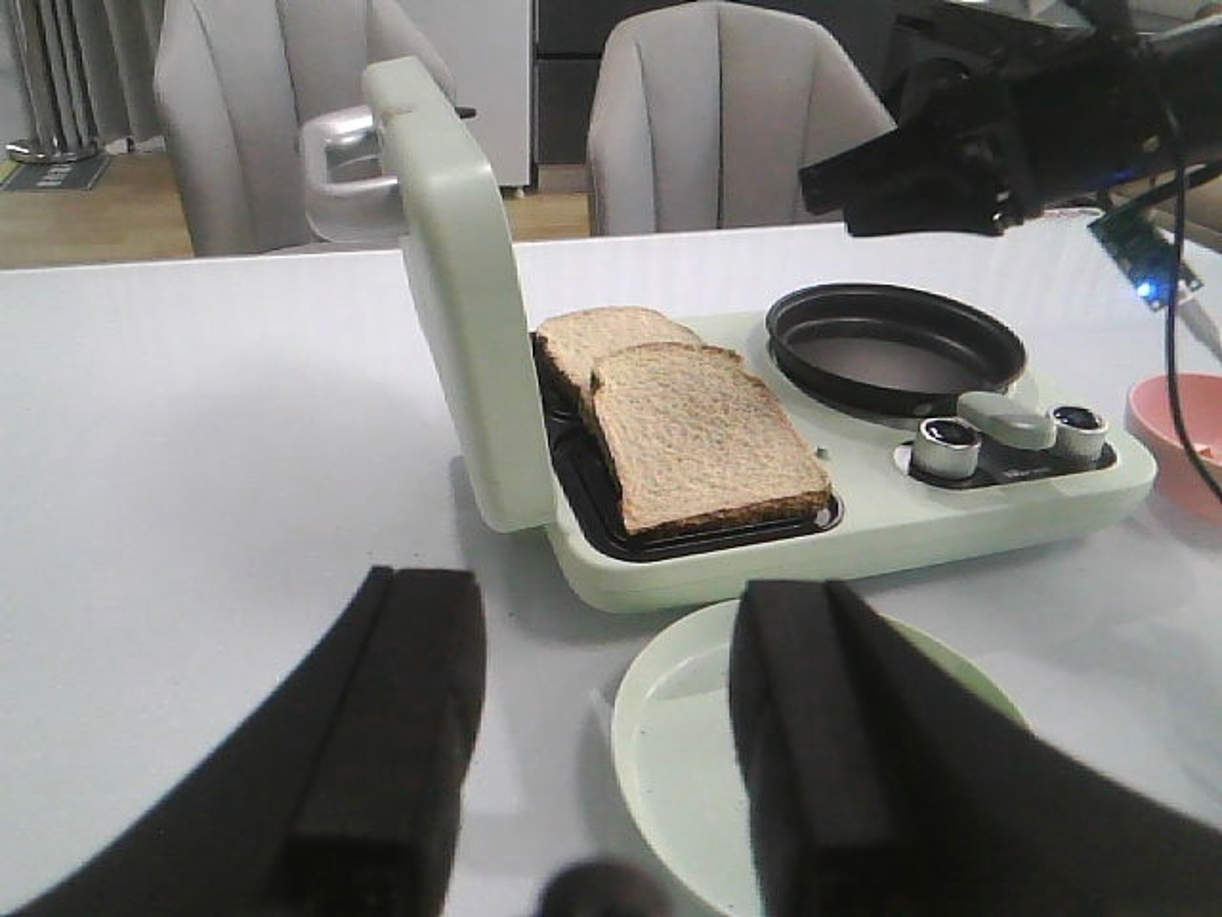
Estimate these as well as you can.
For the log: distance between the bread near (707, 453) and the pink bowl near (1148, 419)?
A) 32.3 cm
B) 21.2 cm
A) 32.3 cm
